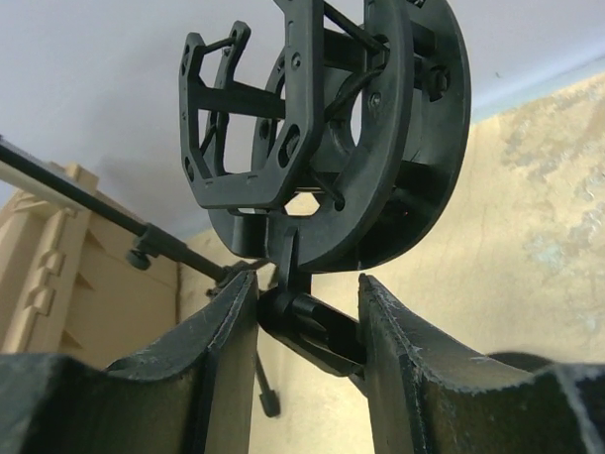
How far away does the point at column 116, row 308 sit from the point where this was shot? Answer in a sentence.
Answer: The depth is 46.6 centimetres.
What's the depth of the point at column 417, row 352 in this frame? Answer in a sentence.
Answer: That's 7.9 centimetres.
What's the straight distance from the point at column 407, row 280 over to the point at column 279, row 247? Tell me briefly.
Answer: Around 23.7 centimetres.
Range to the point at column 166, row 130? Tell me briefly.
Answer: Estimated at 51.0 centimetres.
Tell me the distance between the point at column 166, row 130 and the point at column 289, row 223. Tell me briefly.
Answer: Estimated: 42.1 centimetres.
Determine the distance from the point at column 417, row 352 to the point at column 72, row 8. Tell me briefly.
Answer: Just about 44.3 centimetres.
is the point at column 72, row 8 closer than 20 centimetres to the camera
(yes/no)
Answer: no
Report the depth value at the point at column 279, row 247. Tell me briefly.
Answer: About 13.7 centimetres from the camera.
